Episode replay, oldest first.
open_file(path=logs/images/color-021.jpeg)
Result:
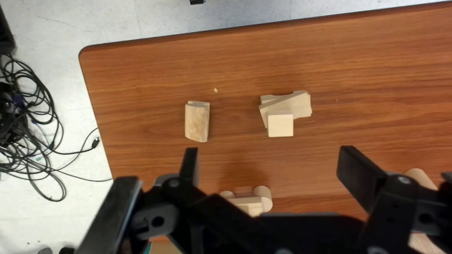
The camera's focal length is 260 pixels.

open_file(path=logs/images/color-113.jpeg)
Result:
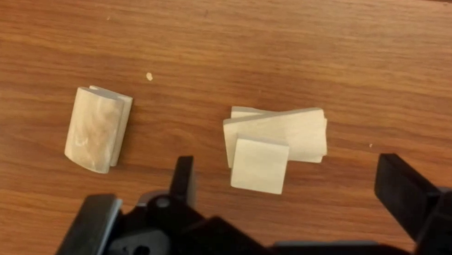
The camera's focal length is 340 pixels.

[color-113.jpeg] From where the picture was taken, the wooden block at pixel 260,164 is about 21.7 cm away.
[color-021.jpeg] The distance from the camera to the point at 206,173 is 42.4 cm.
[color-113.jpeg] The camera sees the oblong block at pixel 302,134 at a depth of 22.1 cm.
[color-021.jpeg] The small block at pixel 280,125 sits 33.9 cm from the camera.
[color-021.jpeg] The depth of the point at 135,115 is 39.9 cm.
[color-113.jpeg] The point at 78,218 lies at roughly 10.4 cm from the camera.
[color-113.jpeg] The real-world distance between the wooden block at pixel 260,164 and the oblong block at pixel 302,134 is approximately 3.5 cm.
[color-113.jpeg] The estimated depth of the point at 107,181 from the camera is 25.9 cm.
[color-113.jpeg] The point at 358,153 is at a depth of 26.2 cm.
